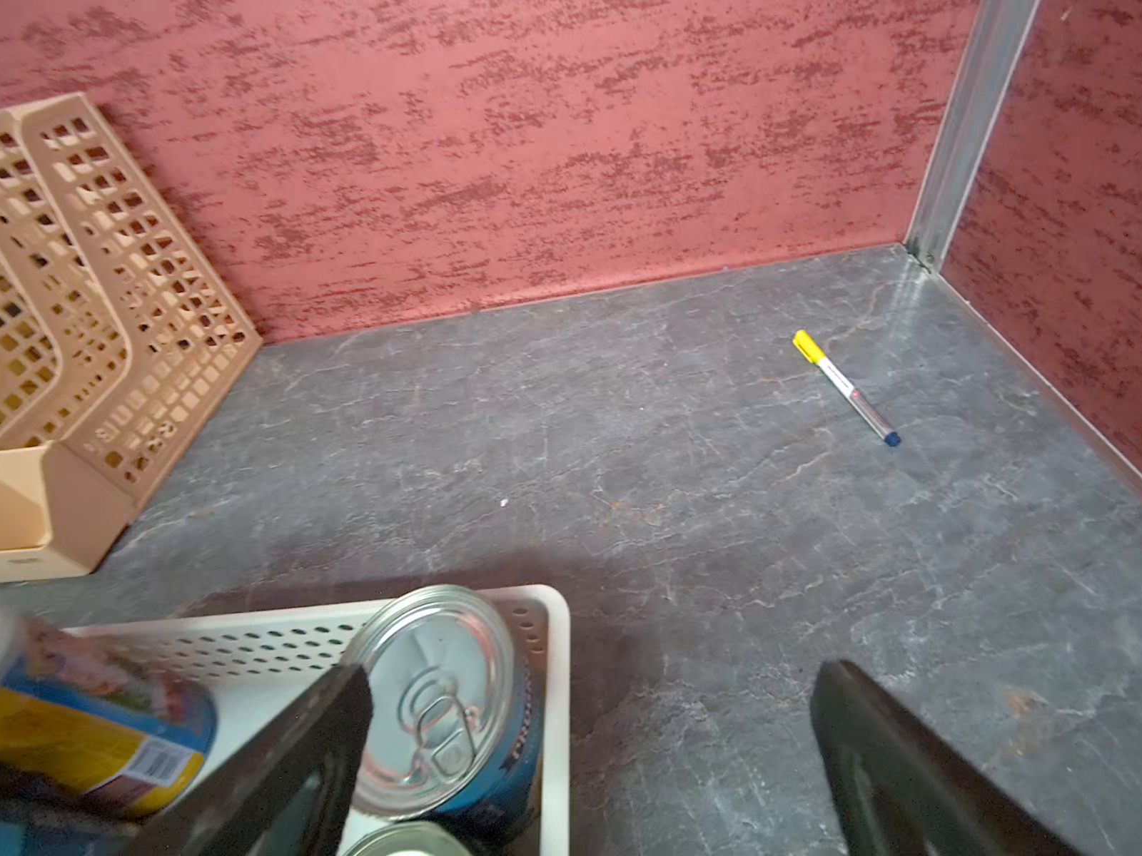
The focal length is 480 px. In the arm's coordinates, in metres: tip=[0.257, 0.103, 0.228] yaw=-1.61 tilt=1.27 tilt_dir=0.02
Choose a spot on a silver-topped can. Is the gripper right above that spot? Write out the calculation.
Silver-topped can: at (456, 732)
Spot straight below the gripper: (661, 849)
Error right in the image: about -0.071 m
Error up in the image: about 0.023 m
Image right, in the arm's axes = (cos(yaw), sin(yaw)) = (cos(-1.61), sin(-1.61)) = (-0.039, -0.999)
Image up, in the arm's axes = (-sin(yaw), cos(yaw)) = (0.999, -0.039)
Move = error right * image right + error up * image up = -0.071 * (-0.039, -0.999) + 0.023 * (0.999, -0.039) = (0.026, 0.070) m
Target = tip + move = (0.257, 0.103) + (0.026, 0.070) = (0.283, 0.173) m
Length of the move = sqrt(0.026^2 + 0.070^2) = 0.075 m
Lined up (within 0.02 m)? 0.075 >= 0.02, so no
